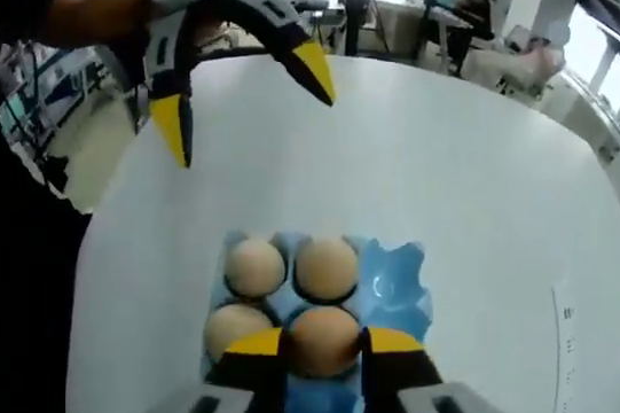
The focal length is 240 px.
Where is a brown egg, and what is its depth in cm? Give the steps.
Position in the image: (326, 271)
Edge pixels: (326, 239), (326, 299)
Span in pixels = 299 - 239 = 60 px
Actual span ≈ 3.8 cm
Distance from the camera = focal length * actual span / span in pixels = 240 * 3.8 / 60 = 15.2 cm
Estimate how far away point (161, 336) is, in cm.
14.4
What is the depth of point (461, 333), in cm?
15.8
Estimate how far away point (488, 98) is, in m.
0.382
